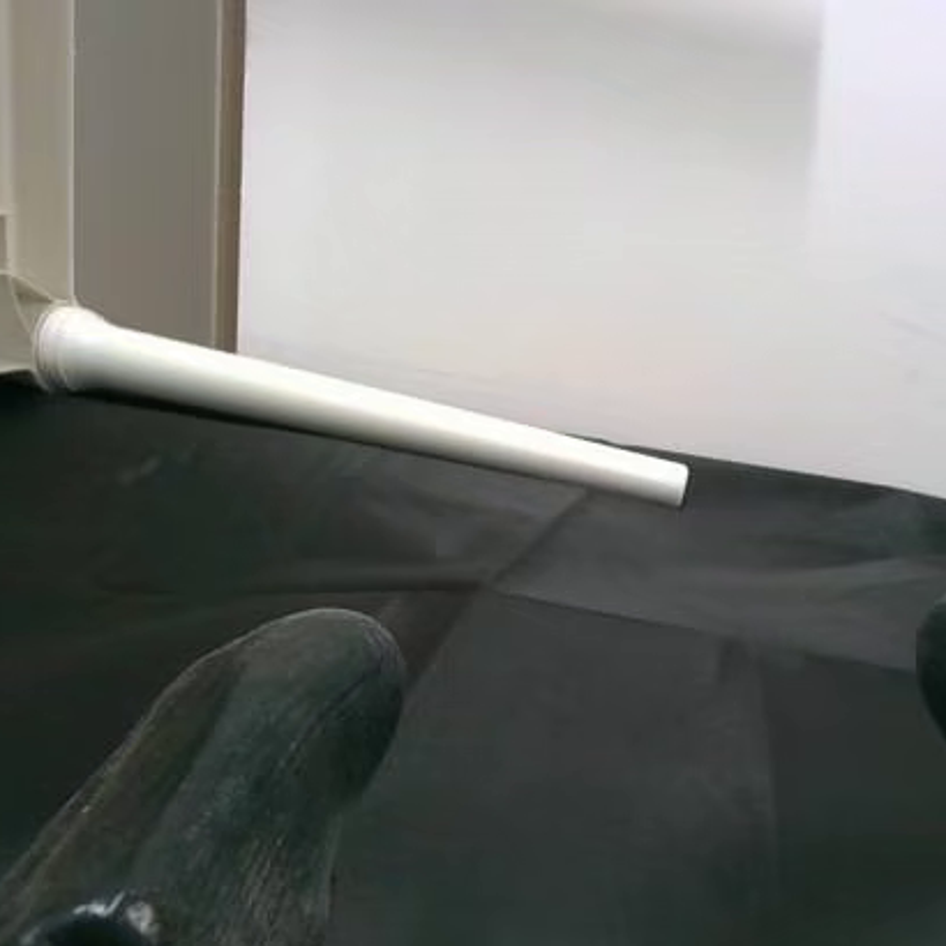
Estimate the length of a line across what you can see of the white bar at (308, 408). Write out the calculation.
True size: about 35.9 cm
Opposite edges: (36, 340), (681, 502)
Apparent size = sqrt((681 - 36)^2 + (502 - 340)^2) = 665 px
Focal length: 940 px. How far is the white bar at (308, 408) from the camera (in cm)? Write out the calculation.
Depth = focal length * true size / apparent size = 940 * 35.9 / 665 = 50.7 cm
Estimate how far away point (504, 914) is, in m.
0.19
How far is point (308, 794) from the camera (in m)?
0.07
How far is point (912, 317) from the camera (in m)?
0.55
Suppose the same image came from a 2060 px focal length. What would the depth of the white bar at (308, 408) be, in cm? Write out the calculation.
Depth = focal length * true size / apparent size = 2060 * 35.9 / 665 = 111.2 cm
